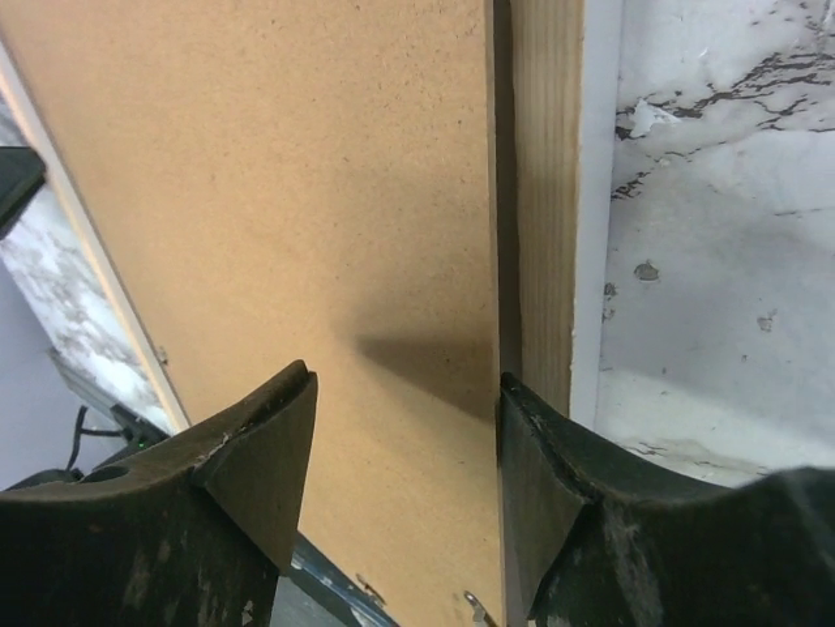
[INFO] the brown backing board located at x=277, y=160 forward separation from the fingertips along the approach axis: 6.8 cm
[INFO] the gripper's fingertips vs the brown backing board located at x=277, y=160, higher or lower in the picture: lower
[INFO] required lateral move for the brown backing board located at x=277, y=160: left
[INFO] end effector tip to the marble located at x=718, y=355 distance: 8.4 cm
